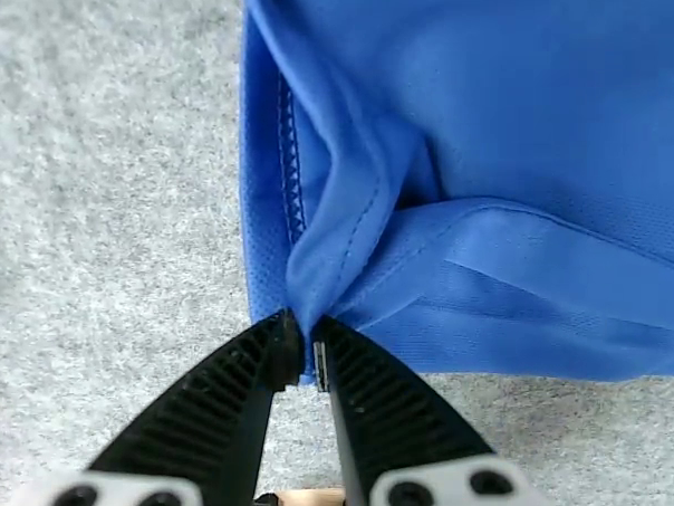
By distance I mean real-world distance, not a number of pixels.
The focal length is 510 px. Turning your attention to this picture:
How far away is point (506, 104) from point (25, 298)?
0.179 m

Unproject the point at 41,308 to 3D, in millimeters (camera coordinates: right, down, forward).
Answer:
(-112, 21, 191)

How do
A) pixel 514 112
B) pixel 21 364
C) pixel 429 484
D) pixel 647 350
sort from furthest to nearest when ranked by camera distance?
1. pixel 21 364
2. pixel 647 350
3. pixel 514 112
4. pixel 429 484

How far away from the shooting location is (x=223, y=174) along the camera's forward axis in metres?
0.160

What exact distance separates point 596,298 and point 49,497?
0.154 m

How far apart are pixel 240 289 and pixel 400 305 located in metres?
0.062

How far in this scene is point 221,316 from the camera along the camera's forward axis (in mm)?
194

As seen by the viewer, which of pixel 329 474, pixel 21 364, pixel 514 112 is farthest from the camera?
pixel 329 474

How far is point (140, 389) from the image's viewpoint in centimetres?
21.6

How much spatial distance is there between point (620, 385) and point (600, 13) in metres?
0.154

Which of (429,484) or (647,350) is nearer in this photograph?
(429,484)

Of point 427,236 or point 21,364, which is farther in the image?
point 21,364

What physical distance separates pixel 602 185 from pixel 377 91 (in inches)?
2.80

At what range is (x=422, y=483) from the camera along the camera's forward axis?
0.075 m

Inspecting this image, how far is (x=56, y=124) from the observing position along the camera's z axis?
0.150m

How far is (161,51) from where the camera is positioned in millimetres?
139

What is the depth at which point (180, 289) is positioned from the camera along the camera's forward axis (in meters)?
0.186

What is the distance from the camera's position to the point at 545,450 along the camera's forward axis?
239 mm

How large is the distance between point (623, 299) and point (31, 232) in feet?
0.641

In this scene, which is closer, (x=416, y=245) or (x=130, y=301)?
(x=416, y=245)

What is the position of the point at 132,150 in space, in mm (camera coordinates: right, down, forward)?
(-63, -32, 155)

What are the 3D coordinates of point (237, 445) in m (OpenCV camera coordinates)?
(-0.017, 0.033, 0.087)

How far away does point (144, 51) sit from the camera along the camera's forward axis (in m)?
0.139
